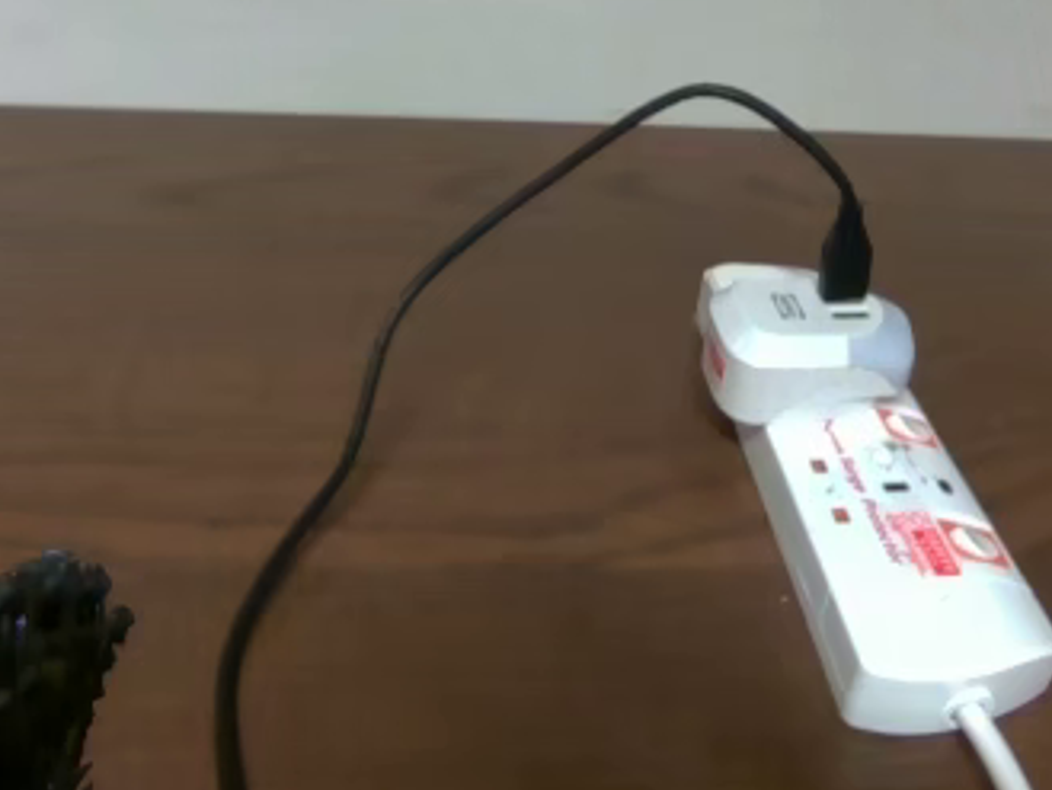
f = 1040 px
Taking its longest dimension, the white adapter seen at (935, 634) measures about 154 millimeters.
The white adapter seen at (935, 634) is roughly 62 millimeters across.
